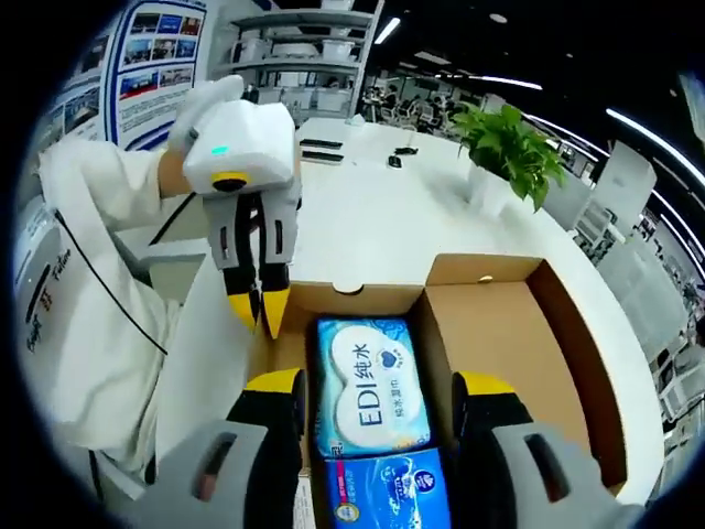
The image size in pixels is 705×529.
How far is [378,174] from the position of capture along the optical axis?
650mm

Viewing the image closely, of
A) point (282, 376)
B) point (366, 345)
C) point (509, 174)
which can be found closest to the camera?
point (282, 376)

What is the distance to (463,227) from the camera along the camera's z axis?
51.7cm

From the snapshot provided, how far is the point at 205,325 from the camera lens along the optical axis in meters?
0.24

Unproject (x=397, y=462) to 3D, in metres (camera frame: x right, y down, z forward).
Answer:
(0.020, 0.148, 0.132)

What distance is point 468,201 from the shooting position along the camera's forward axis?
25.06 inches

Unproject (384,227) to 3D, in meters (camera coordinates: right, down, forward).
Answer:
(0.028, -0.081, 0.451)

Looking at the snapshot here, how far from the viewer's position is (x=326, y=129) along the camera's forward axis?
102.7 cm

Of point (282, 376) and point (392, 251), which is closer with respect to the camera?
point (282, 376)

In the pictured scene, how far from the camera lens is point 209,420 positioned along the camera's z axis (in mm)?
161

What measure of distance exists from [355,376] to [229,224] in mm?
159

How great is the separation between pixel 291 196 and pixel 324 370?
0.479 feet

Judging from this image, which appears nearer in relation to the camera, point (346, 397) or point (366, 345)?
point (346, 397)

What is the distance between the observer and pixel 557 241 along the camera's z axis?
0.64 m

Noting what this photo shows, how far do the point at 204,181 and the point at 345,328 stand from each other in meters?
0.17

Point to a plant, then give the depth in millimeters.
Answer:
[509,154], 456 millimeters

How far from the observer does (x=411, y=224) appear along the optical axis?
0.48 metres

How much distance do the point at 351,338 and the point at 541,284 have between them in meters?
0.23
